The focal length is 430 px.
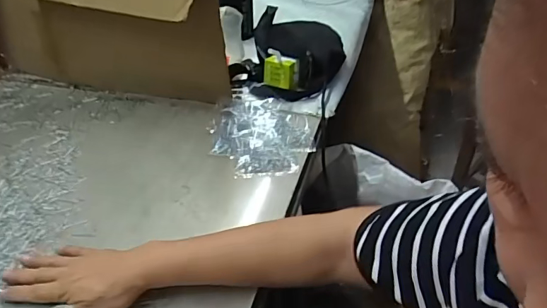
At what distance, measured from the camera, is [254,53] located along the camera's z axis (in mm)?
973

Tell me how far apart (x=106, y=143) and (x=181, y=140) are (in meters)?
0.119

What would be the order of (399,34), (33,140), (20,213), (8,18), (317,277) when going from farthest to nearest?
(399,34), (8,18), (33,140), (20,213), (317,277)

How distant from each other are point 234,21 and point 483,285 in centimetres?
76.6

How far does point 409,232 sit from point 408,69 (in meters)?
1.450

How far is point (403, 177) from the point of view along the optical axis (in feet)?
2.535

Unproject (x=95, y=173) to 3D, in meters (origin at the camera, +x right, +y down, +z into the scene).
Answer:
(-0.266, 0.029, 0.648)

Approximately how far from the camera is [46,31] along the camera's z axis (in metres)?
0.825

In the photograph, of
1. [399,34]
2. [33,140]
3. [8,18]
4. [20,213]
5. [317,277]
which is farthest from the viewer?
[399,34]

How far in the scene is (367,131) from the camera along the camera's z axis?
171.6 cm

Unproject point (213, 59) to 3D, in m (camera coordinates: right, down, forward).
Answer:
(-0.105, -0.167, 0.765)

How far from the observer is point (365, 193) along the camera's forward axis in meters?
0.851

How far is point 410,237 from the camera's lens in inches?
13.96

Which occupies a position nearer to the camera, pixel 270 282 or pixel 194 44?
pixel 270 282

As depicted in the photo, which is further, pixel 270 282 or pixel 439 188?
pixel 439 188

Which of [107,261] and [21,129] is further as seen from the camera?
[21,129]

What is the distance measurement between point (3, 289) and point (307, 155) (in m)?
0.434

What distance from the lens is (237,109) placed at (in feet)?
2.492

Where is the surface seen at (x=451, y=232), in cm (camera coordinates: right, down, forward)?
(13.2, 5.8, 32.2)

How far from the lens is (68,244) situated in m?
0.529

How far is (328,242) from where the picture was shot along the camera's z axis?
16.75 inches

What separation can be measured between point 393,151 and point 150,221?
4.554 feet

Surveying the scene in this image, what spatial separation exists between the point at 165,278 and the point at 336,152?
0.498 meters
